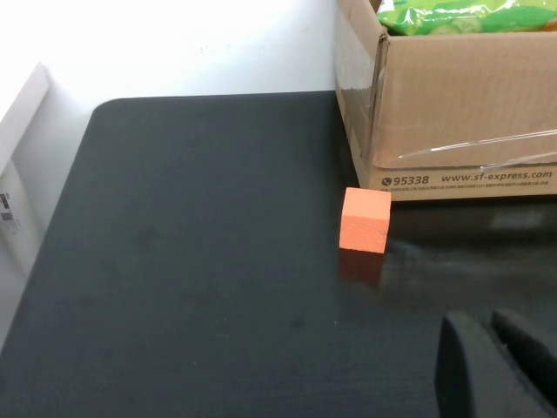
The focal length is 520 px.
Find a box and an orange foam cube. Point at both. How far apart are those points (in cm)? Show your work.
Box: pixel (449, 115), depth ≈ 41.0 cm
Orange foam cube: pixel (366, 209), depth ≈ 41.7 cm
Offset in the image plane ≈ 9.6 cm
Depth offset = 41.7 − 41.0 = 0.7 cm
Straight-line distance = √(offset in the image plane² + depth offset²) = √(9.6² + 0.7²) = 9.6 cm
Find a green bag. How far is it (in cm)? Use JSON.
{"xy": [403, 16], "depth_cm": 48.2}
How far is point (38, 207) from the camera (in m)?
0.723
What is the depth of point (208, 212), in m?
0.469
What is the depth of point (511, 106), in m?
0.408
